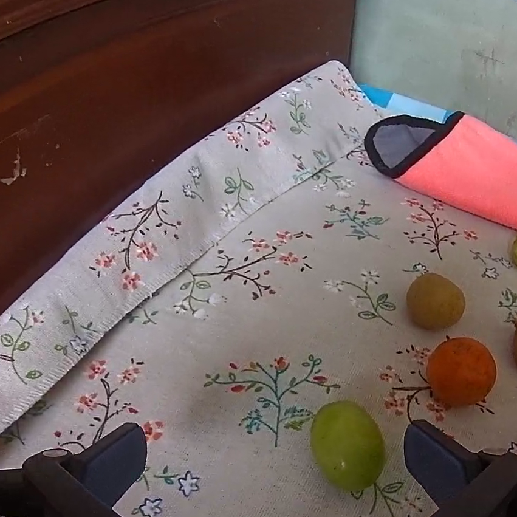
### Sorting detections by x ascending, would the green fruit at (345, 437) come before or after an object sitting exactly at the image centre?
after

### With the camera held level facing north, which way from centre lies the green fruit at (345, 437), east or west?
east

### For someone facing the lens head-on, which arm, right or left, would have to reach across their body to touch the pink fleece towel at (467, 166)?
right

